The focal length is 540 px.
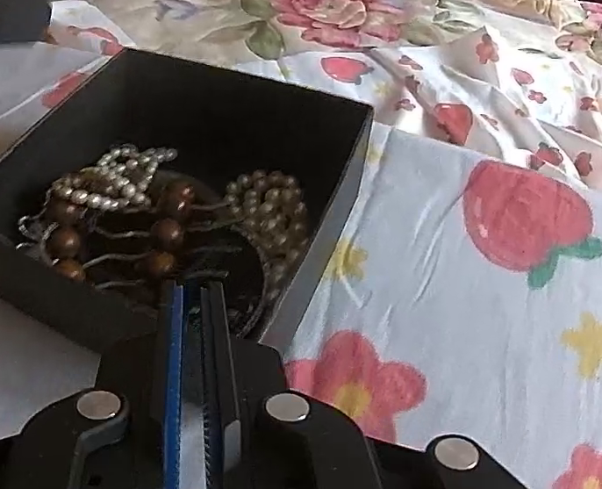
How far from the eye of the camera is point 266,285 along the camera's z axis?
7.96 inches

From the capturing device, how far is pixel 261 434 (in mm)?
81

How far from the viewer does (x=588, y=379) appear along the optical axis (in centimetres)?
20.9

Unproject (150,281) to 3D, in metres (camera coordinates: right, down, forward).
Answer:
(-0.057, 0.015, 0.202)

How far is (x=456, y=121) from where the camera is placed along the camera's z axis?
0.706 m

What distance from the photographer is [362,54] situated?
0.858 meters

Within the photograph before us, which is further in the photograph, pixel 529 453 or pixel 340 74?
pixel 340 74

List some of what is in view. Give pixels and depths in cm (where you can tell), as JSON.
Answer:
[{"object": "black open box", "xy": [194, 101], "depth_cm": 24.7}, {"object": "white pearl necklace", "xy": [119, 176]}]

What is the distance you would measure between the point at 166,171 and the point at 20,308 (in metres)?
0.099

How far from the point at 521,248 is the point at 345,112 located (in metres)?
0.112

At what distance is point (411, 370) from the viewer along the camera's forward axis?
211mm

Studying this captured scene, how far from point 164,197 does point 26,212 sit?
0.063 meters

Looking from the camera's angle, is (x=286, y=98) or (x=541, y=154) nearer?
(x=286, y=98)

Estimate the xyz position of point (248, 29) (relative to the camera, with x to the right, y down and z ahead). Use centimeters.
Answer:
(-8.4, -37.4, 89.1)

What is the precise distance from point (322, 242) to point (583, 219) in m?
0.164

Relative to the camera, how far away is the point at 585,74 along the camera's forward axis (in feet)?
2.903

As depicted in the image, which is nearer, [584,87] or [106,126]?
[106,126]

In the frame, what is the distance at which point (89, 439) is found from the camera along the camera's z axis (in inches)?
2.80
